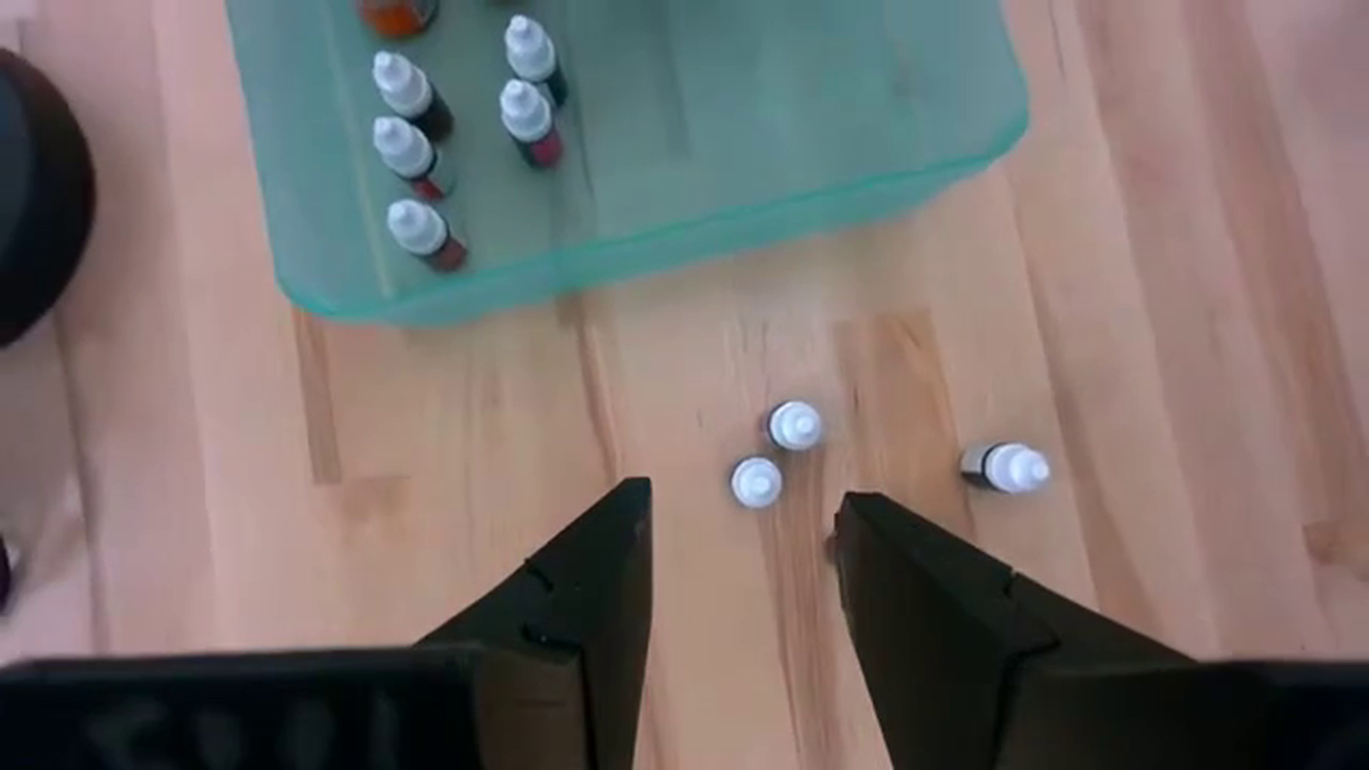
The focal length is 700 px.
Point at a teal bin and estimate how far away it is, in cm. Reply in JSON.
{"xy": [773, 118], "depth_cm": 29.4}
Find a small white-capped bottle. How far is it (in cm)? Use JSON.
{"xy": [1006, 469], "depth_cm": 24.6}
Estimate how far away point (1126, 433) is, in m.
0.285
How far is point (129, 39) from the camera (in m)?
0.293
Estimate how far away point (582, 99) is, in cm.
29.3
